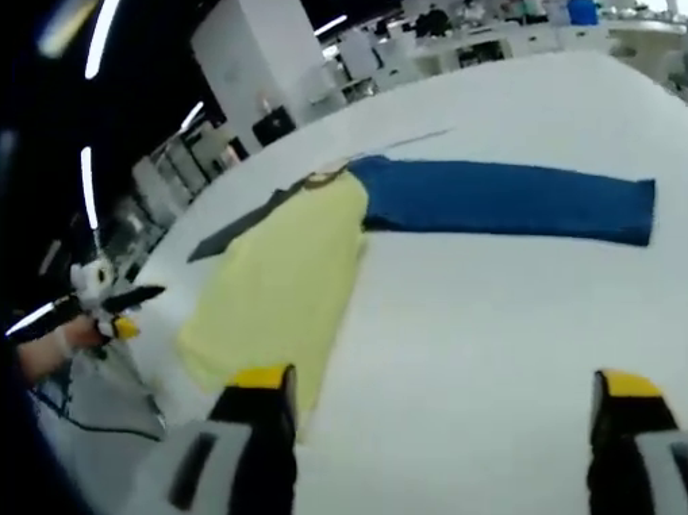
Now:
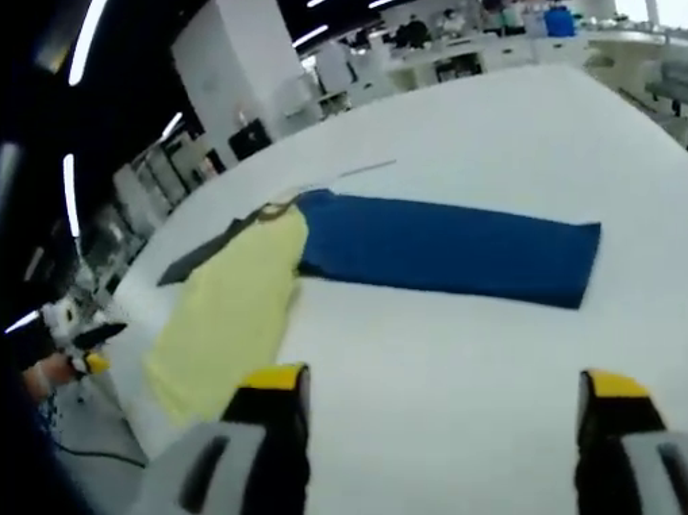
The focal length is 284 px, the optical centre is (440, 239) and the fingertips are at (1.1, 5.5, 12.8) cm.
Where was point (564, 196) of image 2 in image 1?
[615, 160]
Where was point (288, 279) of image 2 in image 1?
[352, 236]
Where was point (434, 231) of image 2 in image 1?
[503, 185]
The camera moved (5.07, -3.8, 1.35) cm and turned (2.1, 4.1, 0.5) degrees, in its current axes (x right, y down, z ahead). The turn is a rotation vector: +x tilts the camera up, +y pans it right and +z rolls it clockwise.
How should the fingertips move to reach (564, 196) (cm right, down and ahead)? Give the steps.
In image 1: (615, 160)
Lens distortion: too large to triangulate
Depth by eye ≈ 27.3 cm
Right of the camera ≈ 12.9 cm
Down from the camera ≈ -4.4 cm
Offset = (right, down, depth) - fingertips = (12.9, -4.4, 27.3) - (1.1, 5.5, 12.8) = (11.8, -9.9, 14.5) cm
Is that point where the fingertips would close? no
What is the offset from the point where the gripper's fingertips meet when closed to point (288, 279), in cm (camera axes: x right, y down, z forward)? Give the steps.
In image 1: (352, 236)
Lens distortion: too large to triangulate
Depth by eye ≈ 29.3 cm
Right of the camera ≈ -17.5 cm
Down from the camera ≈ 4.6 cm
Offset = (right, down, depth) - fingertips = (-17.5, 4.6, 29.3) - (1.1, 5.5, 12.8) = (-18.6, -0.9, 16.5) cm
Is that point where the fingertips would close? no
